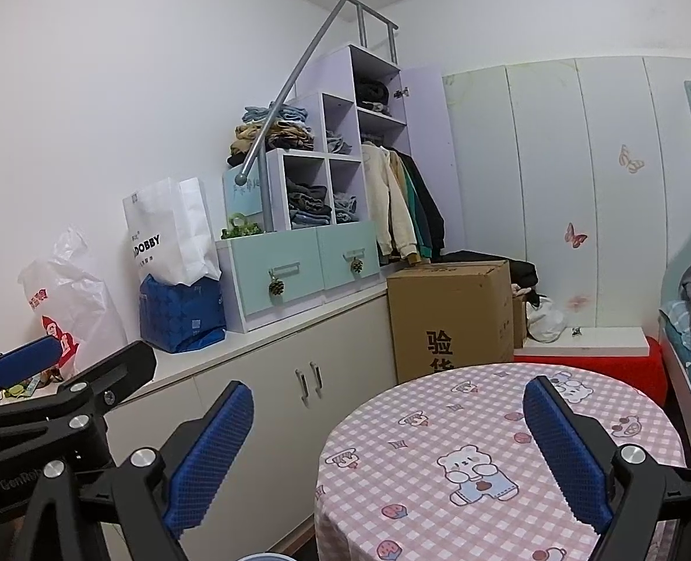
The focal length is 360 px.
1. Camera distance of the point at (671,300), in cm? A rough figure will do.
126cm
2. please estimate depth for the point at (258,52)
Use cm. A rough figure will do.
154cm
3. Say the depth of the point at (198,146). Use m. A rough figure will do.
1.33m
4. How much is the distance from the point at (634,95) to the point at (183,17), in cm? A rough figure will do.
223cm
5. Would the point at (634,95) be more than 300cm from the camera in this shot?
no
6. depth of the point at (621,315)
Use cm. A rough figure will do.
148cm
